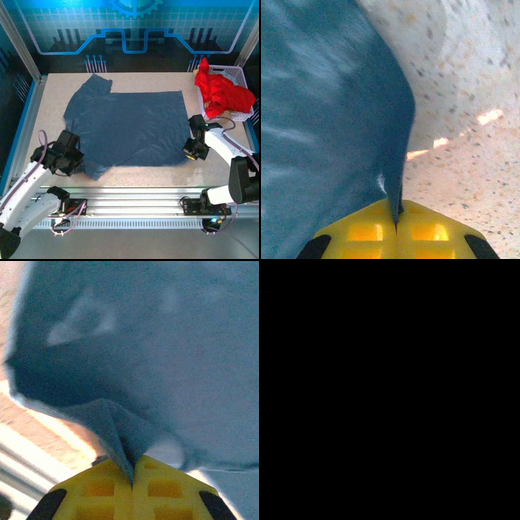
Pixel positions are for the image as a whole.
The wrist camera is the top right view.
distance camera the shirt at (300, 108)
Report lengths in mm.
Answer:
115 millimetres.
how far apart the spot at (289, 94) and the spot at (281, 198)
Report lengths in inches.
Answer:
3 inches.
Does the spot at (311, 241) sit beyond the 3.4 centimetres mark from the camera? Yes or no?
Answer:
Yes.
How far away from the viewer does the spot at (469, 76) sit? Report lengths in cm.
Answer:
10 centimetres.
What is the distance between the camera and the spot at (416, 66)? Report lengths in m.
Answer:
0.10 metres.
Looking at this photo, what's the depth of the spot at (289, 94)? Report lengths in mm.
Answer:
112 millimetres.
